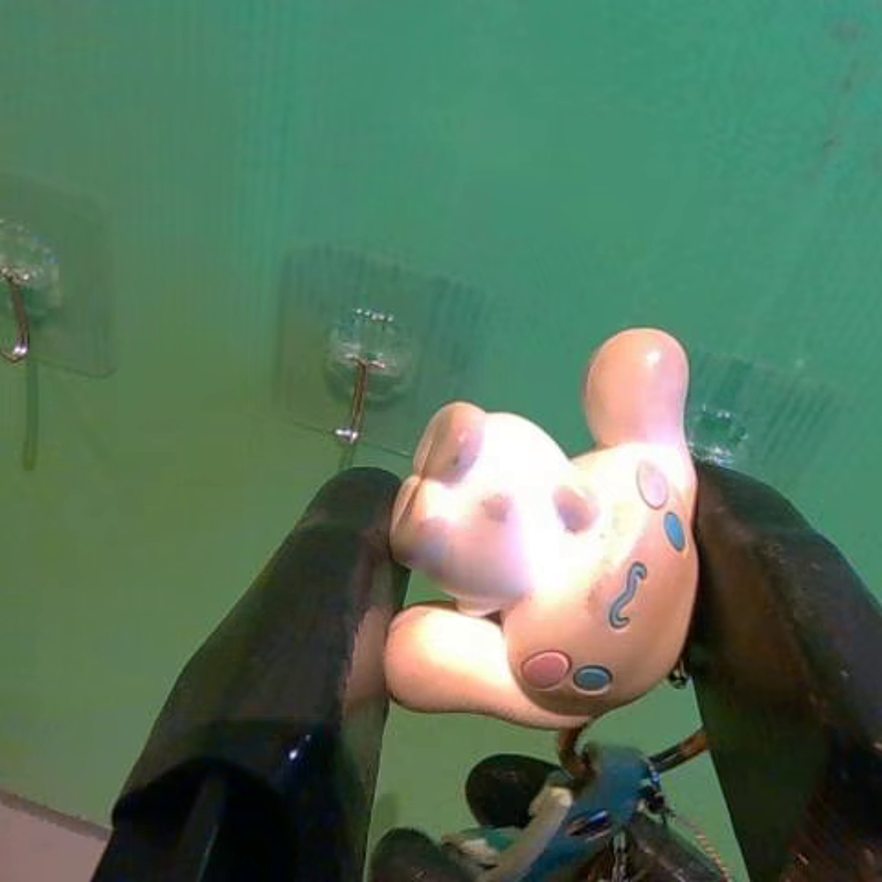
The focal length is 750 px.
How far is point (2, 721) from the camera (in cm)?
35.8
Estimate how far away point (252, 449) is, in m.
0.235
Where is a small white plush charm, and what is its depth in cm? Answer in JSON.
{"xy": [563, 555], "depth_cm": 8.1}
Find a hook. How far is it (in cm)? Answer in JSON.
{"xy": [19, 350], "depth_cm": 22.9}
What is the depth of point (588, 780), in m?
0.095
